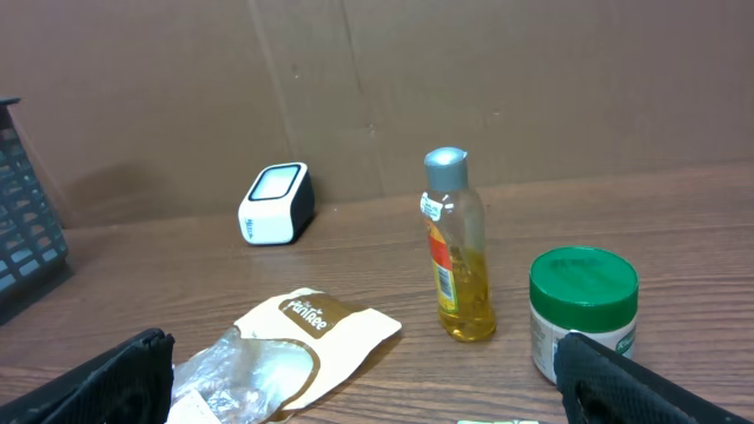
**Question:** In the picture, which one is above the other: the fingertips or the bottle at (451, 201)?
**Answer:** the bottle at (451, 201)

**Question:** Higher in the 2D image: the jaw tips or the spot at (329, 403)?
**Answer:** the jaw tips

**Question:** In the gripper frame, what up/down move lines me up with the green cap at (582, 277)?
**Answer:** down 7.4 cm

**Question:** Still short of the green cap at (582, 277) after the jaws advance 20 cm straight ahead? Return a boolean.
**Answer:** false

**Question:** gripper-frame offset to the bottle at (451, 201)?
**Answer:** right 5.7 cm, then down 4.2 cm, then forward 19.1 cm

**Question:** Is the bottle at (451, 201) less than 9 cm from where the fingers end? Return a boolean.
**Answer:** false

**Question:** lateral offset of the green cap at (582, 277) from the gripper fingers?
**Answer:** right 13.8 cm

